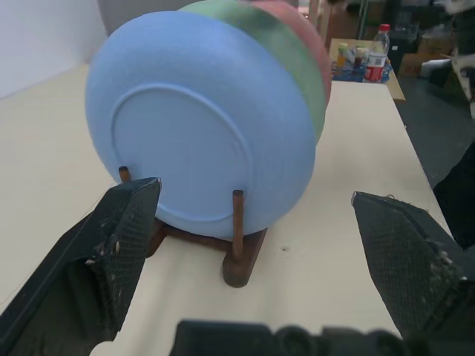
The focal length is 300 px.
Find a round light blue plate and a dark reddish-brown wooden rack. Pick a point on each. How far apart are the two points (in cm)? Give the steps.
Round light blue plate: pixel (200, 127), depth ~ 17.0 cm
Dark reddish-brown wooden rack: pixel (241, 256), depth ~ 23.2 cm
Difference in the image plane ~ 9.4 cm
Depth difference = 23.2 - 17.0 = 6.2 cm
Distance = sqrt(difference in the image plane**2 + depth difference**2) = sqrt(9.4**2 + 6.2**2) = 11.3 cm
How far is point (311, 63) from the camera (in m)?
0.21
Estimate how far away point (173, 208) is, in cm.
22.2
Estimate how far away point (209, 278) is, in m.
0.26
